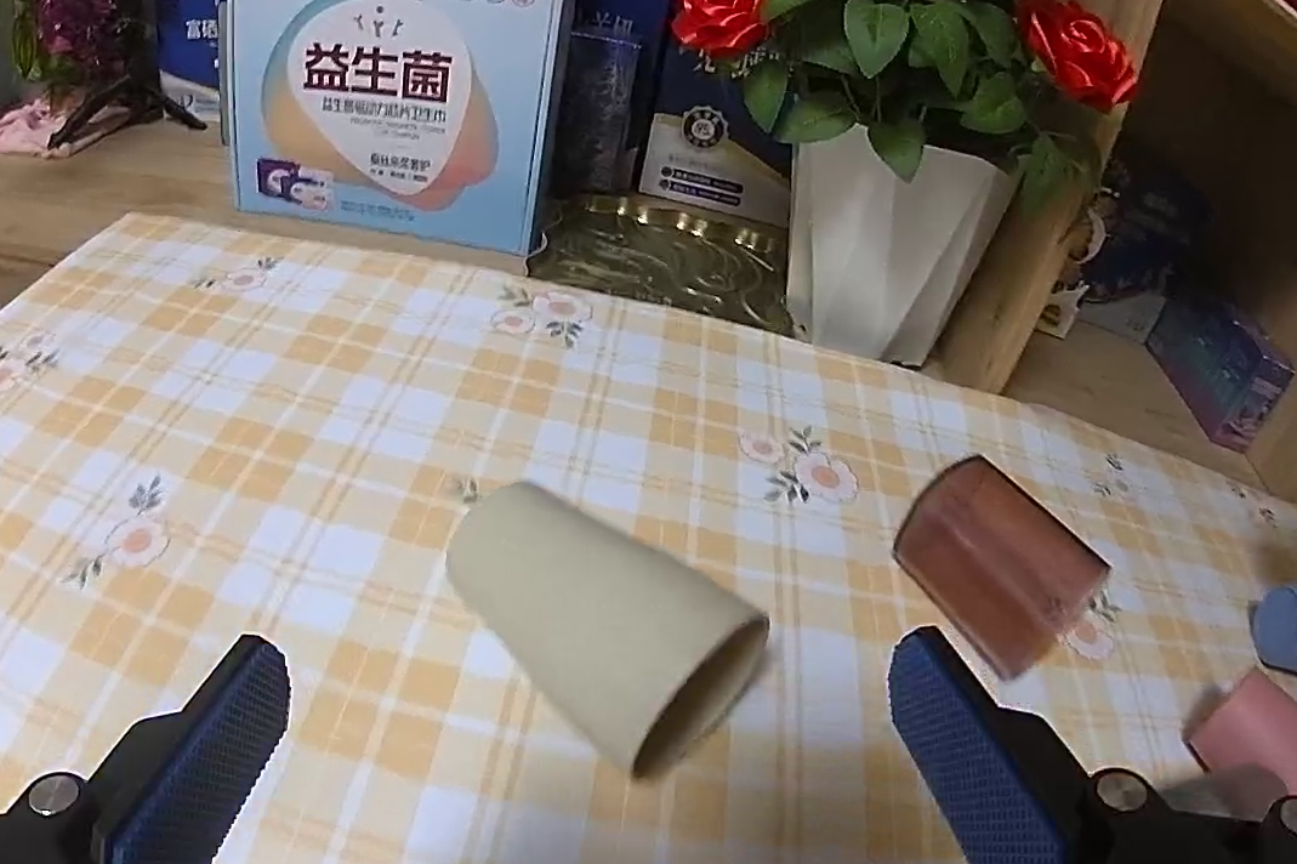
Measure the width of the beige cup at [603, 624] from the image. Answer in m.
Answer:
Best guess: 0.062 meters.
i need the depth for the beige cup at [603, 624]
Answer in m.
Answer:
That's 0.224 meters.
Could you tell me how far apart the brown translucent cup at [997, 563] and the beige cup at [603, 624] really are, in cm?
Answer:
Just about 18.4 centimeters.
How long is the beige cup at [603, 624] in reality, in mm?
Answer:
Approximately 124 millimeters.
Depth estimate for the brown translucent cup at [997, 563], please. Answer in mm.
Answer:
Its depth is about 285 millimeters.
